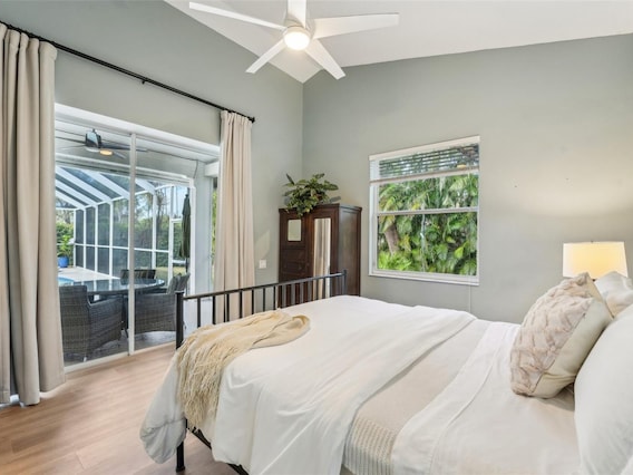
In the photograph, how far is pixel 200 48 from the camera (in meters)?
3.51

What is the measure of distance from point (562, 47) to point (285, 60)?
301 cm

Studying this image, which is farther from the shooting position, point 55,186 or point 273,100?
point 273,100

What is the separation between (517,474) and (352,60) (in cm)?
422

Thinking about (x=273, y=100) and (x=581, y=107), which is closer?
(x=581, y=107)

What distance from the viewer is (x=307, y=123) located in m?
4.69

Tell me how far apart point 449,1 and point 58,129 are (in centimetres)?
349

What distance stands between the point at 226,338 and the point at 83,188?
245 centimetres

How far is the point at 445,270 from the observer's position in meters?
3.56

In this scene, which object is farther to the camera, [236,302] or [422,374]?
[236,302]

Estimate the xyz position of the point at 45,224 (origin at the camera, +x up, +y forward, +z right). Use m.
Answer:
(0.10, 2.47, -2.04)

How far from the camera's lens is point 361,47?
3.60m

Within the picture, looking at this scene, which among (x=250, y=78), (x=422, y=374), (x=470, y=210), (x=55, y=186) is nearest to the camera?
(x=422, y=374)

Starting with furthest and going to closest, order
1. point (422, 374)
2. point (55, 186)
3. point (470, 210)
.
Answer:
1. point (470, 210)
2. point (55, 186)
3. point (422, 374)

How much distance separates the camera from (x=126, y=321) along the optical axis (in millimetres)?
3328

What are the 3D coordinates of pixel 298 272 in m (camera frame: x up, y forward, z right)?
(-0.44, 4.06, -0.23)

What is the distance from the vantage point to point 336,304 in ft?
8.05

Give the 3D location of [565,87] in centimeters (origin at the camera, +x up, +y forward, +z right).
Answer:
(134, 284, 223)

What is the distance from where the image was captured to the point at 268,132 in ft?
14.0

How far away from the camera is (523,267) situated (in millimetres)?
3026

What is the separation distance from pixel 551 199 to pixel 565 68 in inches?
45.8

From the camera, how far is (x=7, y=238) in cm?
233

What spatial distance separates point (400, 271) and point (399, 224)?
568 millimetres
